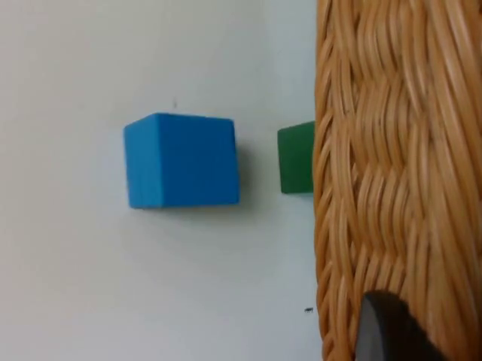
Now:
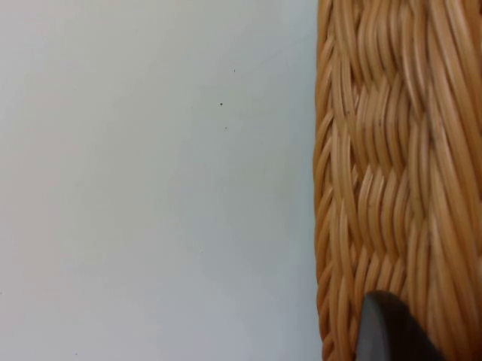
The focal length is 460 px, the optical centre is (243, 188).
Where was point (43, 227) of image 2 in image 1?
out of view
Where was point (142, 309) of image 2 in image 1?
out of view
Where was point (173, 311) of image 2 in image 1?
out of view
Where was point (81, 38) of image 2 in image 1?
out of view
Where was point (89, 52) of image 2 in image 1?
out of view
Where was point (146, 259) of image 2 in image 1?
out of view
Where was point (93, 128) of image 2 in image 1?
out of view
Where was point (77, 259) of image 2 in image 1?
out of view
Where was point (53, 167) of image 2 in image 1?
out of view
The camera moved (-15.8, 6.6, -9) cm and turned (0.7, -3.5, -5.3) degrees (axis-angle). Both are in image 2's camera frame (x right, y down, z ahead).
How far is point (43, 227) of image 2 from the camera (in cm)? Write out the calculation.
Same point in image 1: out of view, so can't triangulate
Estimated depth ≈ 25.7 cm
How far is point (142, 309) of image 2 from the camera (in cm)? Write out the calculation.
Same point in image 1: out of view, so can't triangulate
Estimated depth ≈ 28.2 cm
